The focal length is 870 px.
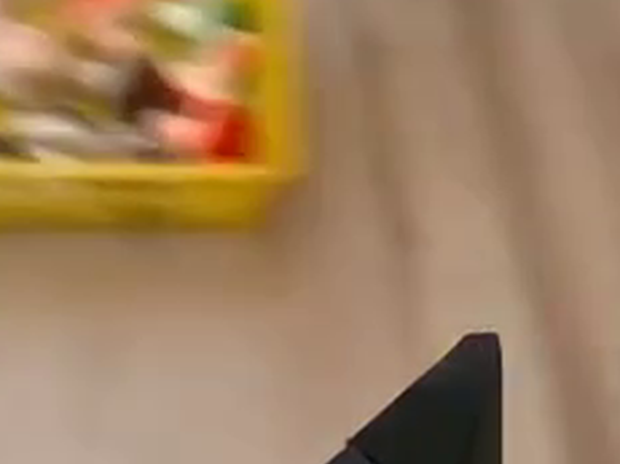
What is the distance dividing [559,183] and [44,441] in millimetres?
205

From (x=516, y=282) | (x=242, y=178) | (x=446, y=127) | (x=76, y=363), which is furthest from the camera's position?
(x=446, y=127)

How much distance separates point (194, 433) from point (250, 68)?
128 mm

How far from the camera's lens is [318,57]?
0.356 metres

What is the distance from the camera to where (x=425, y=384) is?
0.089 m

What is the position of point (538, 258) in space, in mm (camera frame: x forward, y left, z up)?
(324, -87, -10)

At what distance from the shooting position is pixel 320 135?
340 millimetres

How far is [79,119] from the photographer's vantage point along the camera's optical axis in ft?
1.007

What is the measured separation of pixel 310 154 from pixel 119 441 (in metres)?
0.122

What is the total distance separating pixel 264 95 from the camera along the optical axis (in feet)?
1.031

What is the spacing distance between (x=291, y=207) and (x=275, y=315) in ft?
0.138

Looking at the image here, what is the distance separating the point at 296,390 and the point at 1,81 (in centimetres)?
14.6

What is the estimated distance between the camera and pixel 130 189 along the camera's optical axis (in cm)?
28.0

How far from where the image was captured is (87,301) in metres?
0.306

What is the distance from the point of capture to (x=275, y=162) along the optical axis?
274 mm

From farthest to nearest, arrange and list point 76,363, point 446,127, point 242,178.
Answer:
point 446,127
point 76,363
point 242,178

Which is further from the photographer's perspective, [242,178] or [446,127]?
[446,127]

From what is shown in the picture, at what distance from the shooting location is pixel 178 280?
311mm

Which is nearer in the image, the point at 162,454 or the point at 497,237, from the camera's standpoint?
the point at 162,454

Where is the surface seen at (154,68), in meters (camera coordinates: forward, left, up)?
(0.322, 0.052, 0.057)

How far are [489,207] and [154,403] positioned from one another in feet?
0.459

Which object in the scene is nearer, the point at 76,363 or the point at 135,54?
the point at 76,363

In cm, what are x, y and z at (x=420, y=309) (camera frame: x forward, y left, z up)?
(31.2, -4.0, -2.8)
